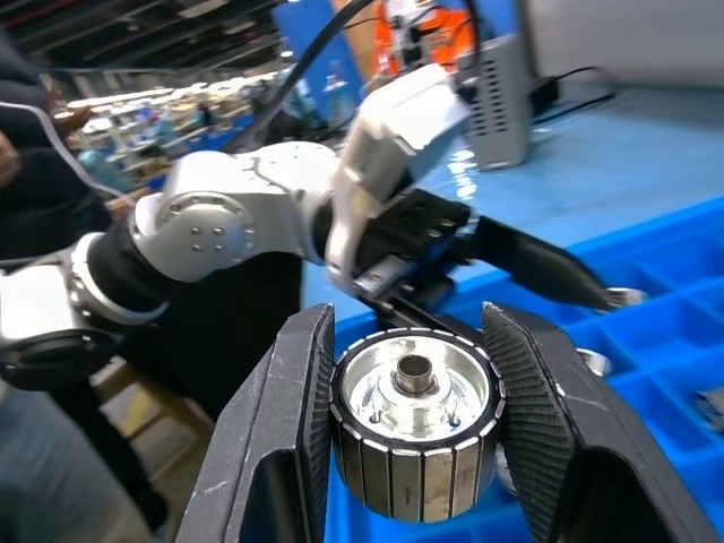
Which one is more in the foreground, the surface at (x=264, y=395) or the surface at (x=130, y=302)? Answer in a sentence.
Comparing how far the surface at (x=264, y=395) and the surface at (x=130, y=302) are from the camera, the nearer is the surface at (x=264, y=395).
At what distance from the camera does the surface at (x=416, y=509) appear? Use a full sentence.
The distance from the camera to the surface at (x=416, y=509) comes out to 3.2 in.
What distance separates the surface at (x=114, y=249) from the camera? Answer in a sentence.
Looking through the camera, the surface at (x=114, y=249) is about 10.8 in away.
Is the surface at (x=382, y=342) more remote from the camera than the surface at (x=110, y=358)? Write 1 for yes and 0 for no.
0
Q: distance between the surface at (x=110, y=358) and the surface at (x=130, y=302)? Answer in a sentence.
The distance from the surface at (x=110, y=358) to the surface at (x=130, y=302) is 2.1 in.
